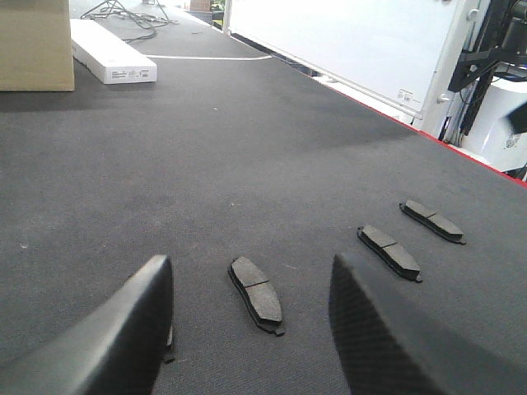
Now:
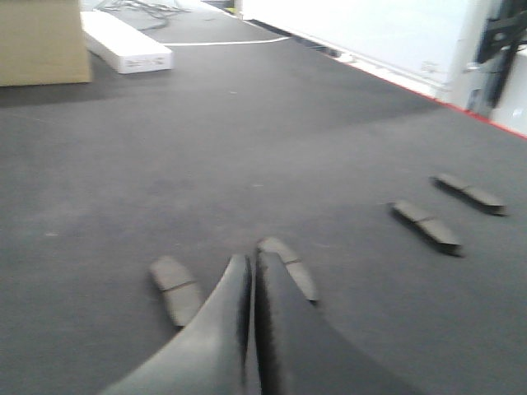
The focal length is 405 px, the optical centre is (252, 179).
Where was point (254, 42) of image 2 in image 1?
[238, 59]
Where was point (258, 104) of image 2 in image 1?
[239, 123]
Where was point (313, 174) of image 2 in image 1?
[287, 196]
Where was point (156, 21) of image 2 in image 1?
[143, 32]
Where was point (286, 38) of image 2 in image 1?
[270, 56]
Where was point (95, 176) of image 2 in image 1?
[73, 188]
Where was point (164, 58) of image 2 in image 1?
[149, 71]
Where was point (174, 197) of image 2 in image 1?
[150, 213]
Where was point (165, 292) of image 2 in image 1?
hidden
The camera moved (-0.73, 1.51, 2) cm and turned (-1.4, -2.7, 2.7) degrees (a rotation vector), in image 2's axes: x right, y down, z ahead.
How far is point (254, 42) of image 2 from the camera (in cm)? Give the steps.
Same point in image 1: (238, 59)
Lens distortion: small
With the camera's turn undone = (238, 59) rotated by (1.4, 2.7, -2.7) degrees = (251, 49)
Parallax in y = 49 - 42 = 7 px, too small to triangulate
Depth ≈ 145.4 cm
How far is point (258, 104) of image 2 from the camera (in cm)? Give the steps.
Same point in image 1: (239, 123)
Lens distortion: small
With the camera's turn undone = (239, 123) rotated by (1.4, 2.7, -2.7) degrees = (255, 113)
Parallax in y = 113 - 104 = 9 px, too small to triangulate
Depth ≈ 90.1 cm
